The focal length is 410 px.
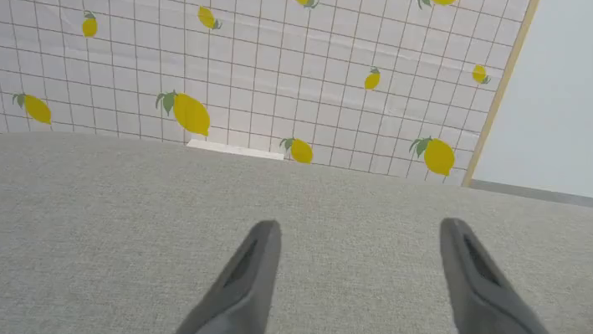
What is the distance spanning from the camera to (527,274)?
1.012ft

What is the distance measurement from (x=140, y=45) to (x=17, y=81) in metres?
0.29

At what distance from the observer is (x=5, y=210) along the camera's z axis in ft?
1.05

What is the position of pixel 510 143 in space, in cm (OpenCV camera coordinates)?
(60.5, -7.0, 109.6)

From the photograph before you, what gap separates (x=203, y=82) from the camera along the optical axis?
3.018 feet

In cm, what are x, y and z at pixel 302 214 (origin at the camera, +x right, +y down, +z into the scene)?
(0.5, 4.1, 34.9)

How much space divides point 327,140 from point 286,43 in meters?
0.23

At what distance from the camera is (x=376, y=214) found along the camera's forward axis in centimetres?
36.6

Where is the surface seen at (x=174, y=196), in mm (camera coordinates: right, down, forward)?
(-102, 25, 356)

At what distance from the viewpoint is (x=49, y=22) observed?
2.899ft

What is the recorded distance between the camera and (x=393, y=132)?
3.078ft

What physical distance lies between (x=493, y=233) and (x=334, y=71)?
60.0 cm

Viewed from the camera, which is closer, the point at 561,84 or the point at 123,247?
the point at 123,247

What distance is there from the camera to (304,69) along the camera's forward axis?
89.3 centimetres

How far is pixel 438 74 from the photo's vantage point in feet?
2.87

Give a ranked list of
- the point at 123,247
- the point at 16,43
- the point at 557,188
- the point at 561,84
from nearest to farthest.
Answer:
1. the point at 123,247
2. the point at 16,43
3. the point at 561,84
4. the point at 557,188

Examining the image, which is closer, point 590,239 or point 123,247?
point 123,247

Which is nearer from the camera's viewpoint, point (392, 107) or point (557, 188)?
point (392, 107)

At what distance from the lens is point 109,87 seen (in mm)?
940

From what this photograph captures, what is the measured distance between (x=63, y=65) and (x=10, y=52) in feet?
0.36

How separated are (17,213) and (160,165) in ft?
0.41

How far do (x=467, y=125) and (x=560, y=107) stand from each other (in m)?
0.35

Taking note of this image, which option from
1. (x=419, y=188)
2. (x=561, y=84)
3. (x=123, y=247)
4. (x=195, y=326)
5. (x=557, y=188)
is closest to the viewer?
(x=195, y=326)
